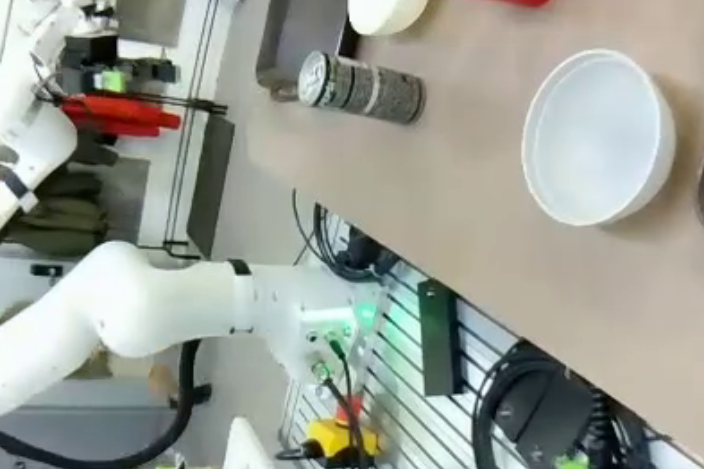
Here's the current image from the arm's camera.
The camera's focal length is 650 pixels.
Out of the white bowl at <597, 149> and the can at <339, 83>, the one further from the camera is the can.
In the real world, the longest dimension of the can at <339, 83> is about 125 millimetres.
